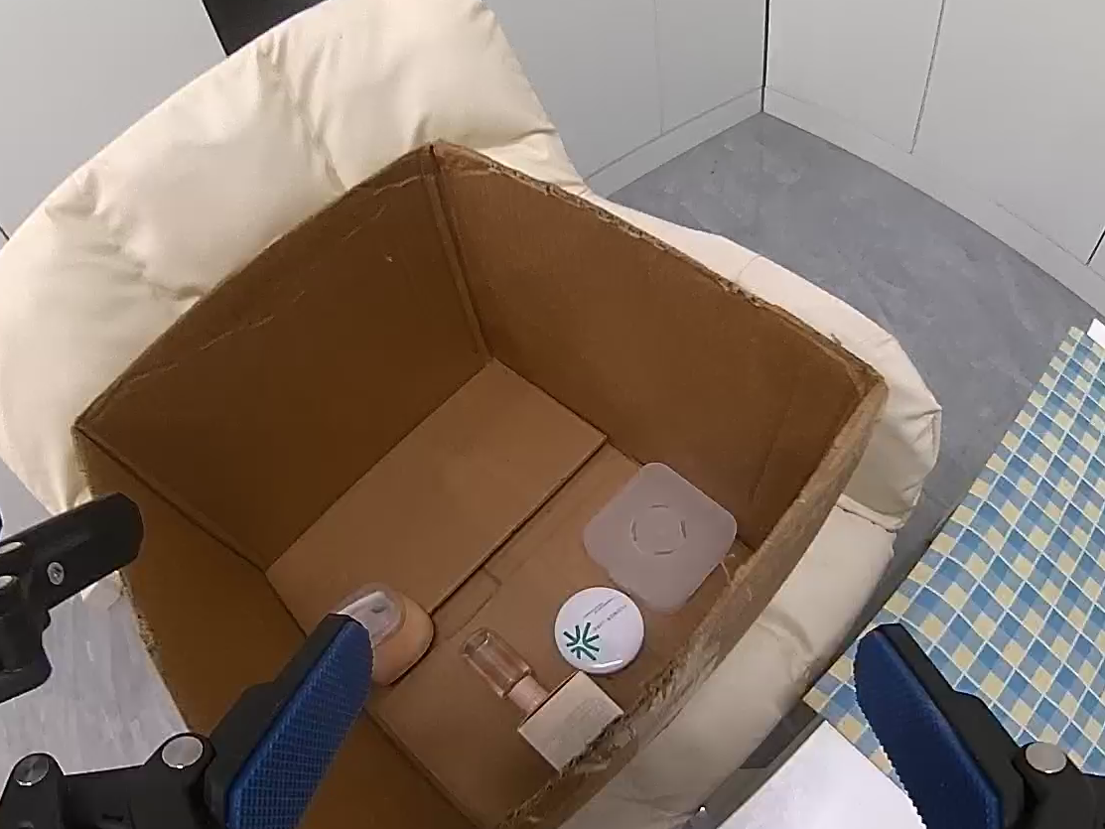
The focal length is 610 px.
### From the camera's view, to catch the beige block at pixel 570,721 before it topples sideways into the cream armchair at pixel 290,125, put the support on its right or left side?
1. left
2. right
1.

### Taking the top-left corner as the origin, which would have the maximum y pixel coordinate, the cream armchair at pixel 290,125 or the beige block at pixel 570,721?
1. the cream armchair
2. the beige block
2.

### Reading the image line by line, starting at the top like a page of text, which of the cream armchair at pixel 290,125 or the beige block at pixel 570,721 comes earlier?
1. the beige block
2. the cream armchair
2.

